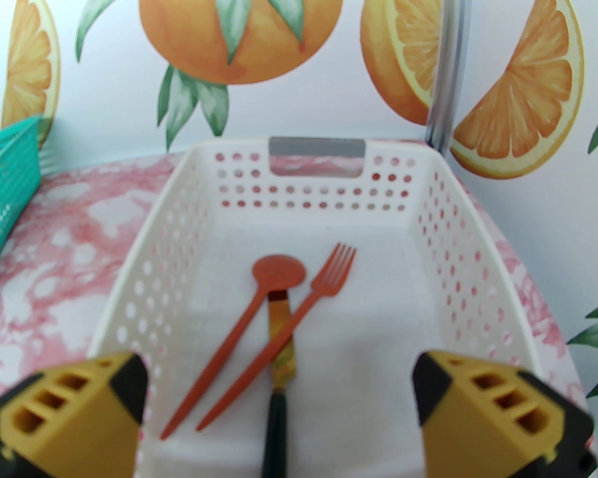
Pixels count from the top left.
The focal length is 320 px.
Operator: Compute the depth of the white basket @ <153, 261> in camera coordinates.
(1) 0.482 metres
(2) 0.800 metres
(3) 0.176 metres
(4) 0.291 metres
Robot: (3) 0.176 metres
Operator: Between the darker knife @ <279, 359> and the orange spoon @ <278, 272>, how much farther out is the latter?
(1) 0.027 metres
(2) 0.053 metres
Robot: (2) 0.053 metres
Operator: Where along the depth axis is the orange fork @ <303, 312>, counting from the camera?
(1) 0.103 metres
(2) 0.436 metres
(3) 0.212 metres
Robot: (3) 0.212 metres
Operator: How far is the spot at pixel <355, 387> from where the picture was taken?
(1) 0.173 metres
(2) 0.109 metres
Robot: (1) 0.173 metres
